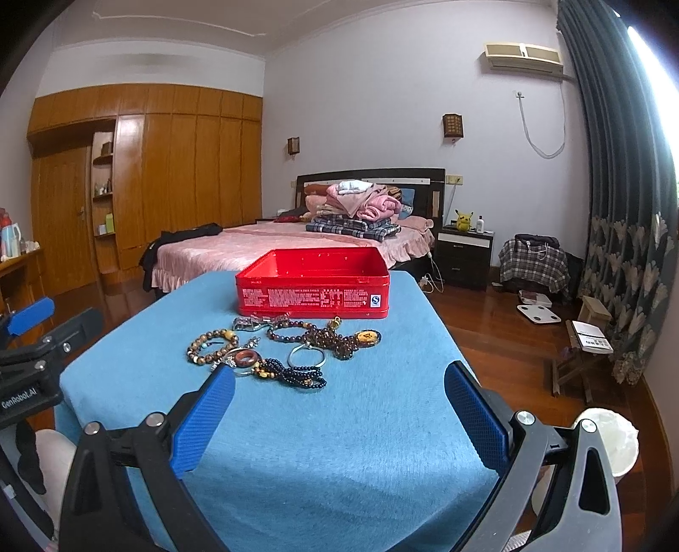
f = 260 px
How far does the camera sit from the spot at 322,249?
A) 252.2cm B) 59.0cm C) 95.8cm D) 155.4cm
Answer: B
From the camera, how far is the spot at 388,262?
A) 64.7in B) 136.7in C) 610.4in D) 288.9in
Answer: A
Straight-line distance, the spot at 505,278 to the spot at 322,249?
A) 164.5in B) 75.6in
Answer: B
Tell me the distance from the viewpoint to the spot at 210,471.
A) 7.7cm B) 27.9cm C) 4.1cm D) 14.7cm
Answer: D
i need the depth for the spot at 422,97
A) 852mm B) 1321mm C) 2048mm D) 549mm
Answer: C
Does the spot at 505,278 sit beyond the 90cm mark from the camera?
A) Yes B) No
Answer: A
